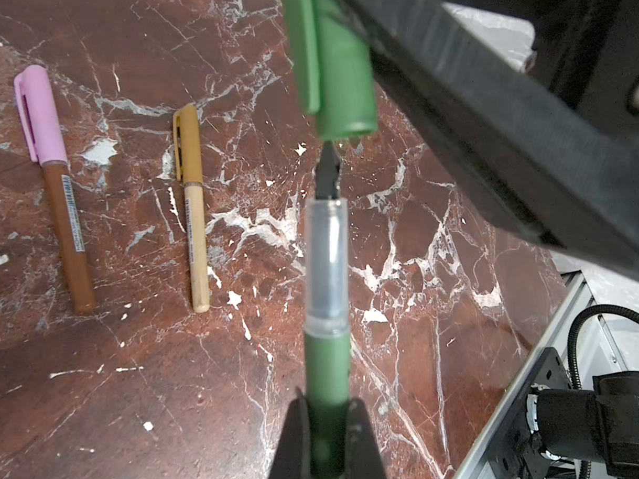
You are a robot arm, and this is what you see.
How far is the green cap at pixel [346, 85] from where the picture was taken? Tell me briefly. In camera coordinates, the green cap at pixel [346, 85] has a depth of 66 mm.
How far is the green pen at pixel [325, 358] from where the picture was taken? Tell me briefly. In camera coordinates, the green pen at pixel [325, 358] has a depth of 86 mm.
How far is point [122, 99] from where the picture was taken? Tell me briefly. In camera coordinates, point [122, 99] has a depth of 245 mm.
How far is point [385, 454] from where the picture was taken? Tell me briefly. In camera coordinates, point [385, 454] has a depth of 291 mm.
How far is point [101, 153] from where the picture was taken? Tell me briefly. In camera coordinates, point [101, 153] has a depth of 229 mm.
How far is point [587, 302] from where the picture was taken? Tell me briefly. In camera coordinates, point [587, 302] has a depth of 590 mm.
